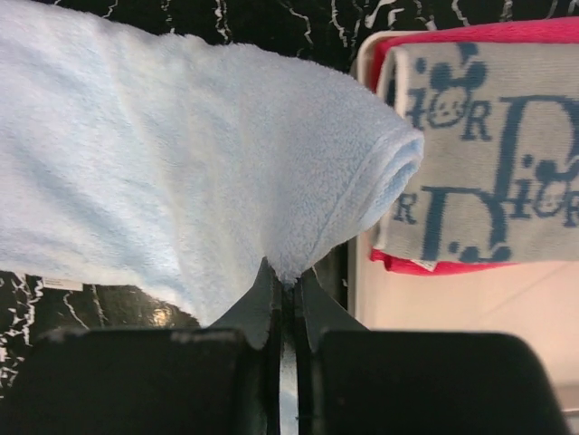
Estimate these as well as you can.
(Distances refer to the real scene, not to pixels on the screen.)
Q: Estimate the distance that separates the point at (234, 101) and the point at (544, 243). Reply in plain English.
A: Just about 8.3 inches.
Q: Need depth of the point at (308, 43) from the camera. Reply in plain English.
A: Somewhere near 9.9 inches.
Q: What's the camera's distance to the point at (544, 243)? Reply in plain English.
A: I'd estimate 8.9 inches.
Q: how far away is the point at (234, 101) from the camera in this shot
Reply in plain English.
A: Looks like 7.1 inches.
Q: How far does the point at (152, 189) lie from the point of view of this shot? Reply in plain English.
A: About 9.4 inches.
